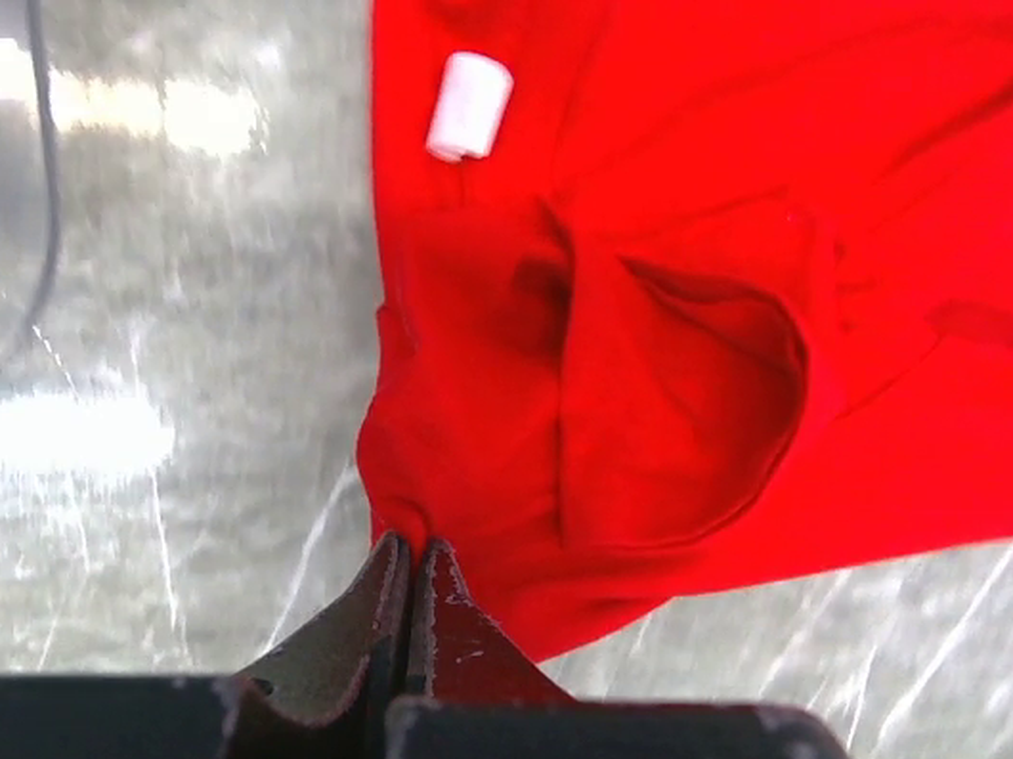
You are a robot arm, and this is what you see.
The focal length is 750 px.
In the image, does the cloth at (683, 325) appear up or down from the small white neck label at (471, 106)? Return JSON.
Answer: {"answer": "down"}
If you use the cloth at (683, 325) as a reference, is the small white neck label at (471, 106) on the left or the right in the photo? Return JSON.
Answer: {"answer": "left"}
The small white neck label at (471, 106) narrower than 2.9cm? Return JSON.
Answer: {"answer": true}
